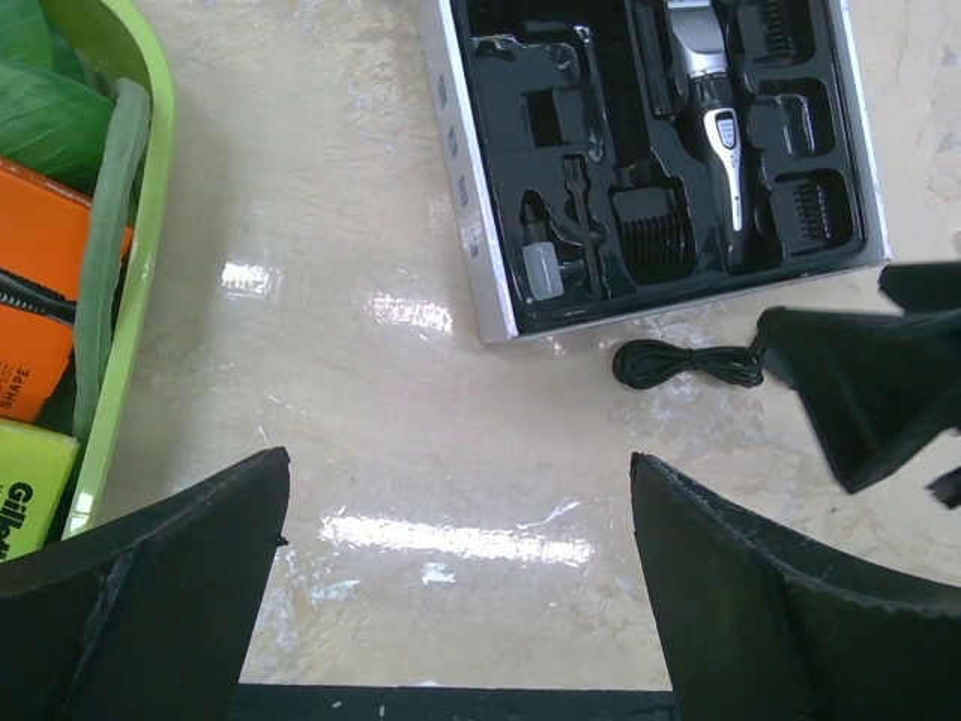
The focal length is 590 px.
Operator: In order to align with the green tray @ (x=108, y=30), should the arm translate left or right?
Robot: Left
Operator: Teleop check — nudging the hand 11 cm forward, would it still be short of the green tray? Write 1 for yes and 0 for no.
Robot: 1
